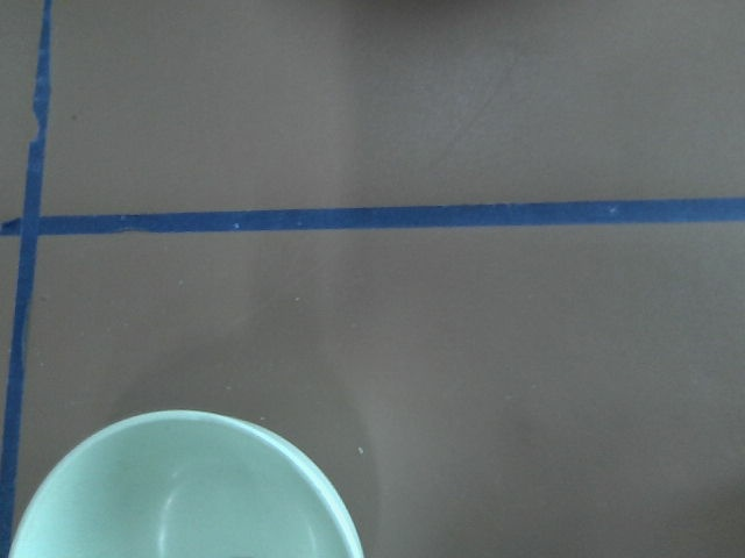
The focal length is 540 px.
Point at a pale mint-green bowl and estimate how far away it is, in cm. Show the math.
Location: (167, 483)
Edge pixels: (42, 484), (330, 484)
Size in the image = 330 - 42 = 288 px
True size ≈ 11.3 cm
Distance = focal length · true size / size in the image = 540 · 11.3 / 288 = 21.2 cm
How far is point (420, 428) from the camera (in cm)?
22.9
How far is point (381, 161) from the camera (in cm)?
24.6
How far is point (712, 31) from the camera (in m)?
0.23
